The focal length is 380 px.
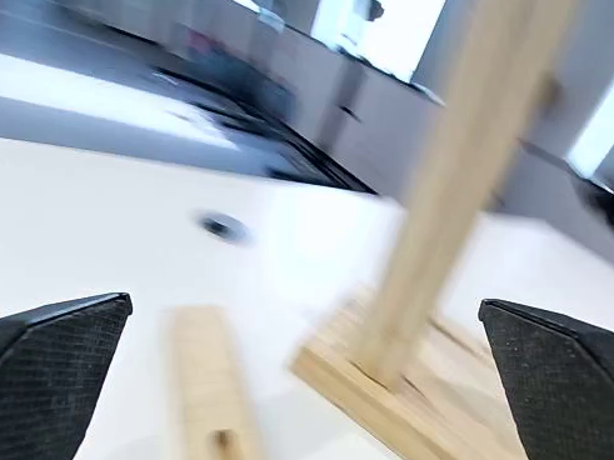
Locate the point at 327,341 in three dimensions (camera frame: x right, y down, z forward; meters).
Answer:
(0.014, 0.077, 0.251)

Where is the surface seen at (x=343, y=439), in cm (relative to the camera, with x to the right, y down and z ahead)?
(2.2, 12.8, 21.8)

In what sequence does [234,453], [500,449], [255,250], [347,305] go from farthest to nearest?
[255,250]
[347,305]
[500,449]
[234,453]

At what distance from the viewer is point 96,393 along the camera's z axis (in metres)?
0.08

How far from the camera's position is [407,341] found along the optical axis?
0.23 metres

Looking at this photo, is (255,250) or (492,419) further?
(255,250)

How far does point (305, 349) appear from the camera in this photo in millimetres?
239

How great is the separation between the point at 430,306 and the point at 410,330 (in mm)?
19

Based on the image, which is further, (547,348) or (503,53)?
(503,53)

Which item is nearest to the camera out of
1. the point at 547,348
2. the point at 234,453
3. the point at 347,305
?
the point at 547,348

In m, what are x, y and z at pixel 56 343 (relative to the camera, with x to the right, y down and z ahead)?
(-0.046, 0.021, 0.069)

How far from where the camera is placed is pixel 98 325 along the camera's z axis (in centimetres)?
8.2

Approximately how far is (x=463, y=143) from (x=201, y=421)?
183mm

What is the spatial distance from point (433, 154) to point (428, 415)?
0.16m

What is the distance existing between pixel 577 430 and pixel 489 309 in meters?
0.04

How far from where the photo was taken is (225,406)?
185 mm

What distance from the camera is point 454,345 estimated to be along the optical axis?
31.8 cm

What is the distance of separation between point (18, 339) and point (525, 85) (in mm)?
200

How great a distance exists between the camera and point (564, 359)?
6.4cm

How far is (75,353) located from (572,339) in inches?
3.63

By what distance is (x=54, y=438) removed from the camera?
6.6 centimetres

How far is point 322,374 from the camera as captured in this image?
23.7 centimetres

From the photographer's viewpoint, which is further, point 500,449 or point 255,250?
point 255,250
